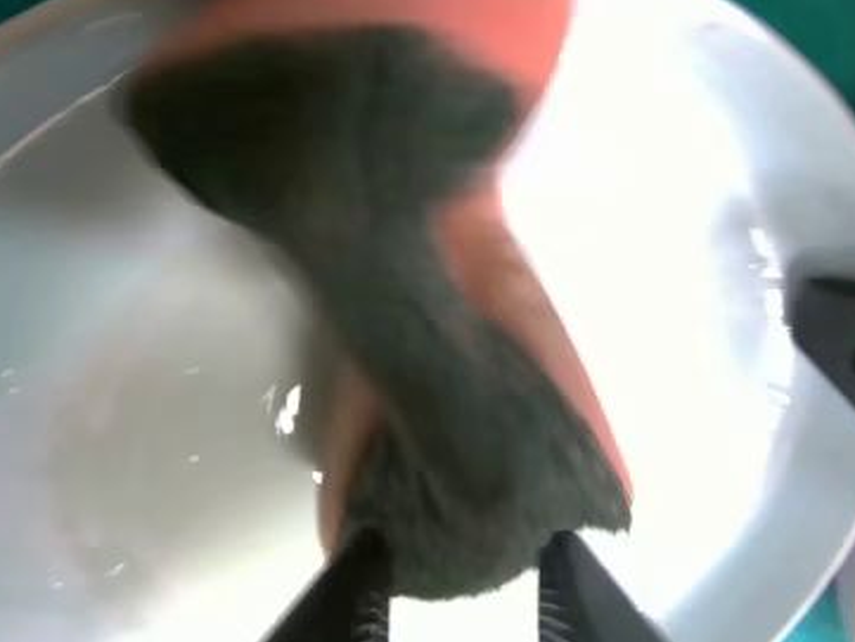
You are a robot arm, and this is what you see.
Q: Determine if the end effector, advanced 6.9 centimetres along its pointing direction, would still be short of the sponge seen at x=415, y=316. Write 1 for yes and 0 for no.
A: 0
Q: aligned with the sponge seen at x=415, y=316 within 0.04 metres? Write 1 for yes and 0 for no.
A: 1
